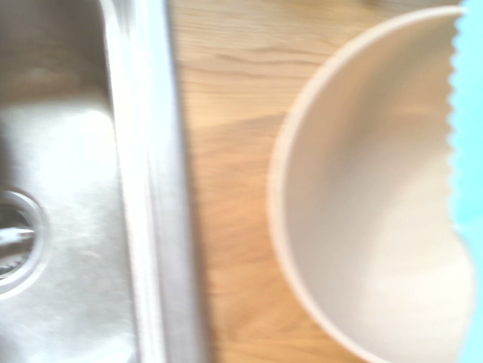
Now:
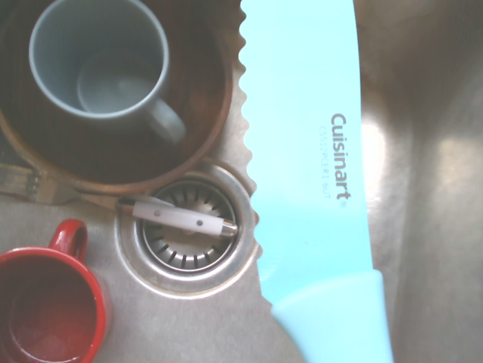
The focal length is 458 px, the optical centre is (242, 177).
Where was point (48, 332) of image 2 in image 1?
out of view
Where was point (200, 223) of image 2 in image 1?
out of view
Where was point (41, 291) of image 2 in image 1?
out of view
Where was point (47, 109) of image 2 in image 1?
out of view
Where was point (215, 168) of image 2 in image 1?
out of view
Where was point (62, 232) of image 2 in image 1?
out of view
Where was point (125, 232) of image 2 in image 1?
out of view
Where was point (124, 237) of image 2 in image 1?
out of view
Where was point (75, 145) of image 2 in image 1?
out of view
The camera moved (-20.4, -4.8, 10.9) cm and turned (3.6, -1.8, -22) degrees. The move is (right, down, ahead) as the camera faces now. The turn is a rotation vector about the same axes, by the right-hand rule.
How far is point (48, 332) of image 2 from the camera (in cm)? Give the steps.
Same point in image 1: out of view, so can't triangulate
Depth ~ 33.1 cm
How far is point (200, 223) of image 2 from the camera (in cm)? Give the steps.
Same point in image 1: out of view, so can't triangulate
Depth ~ 35.2 cm
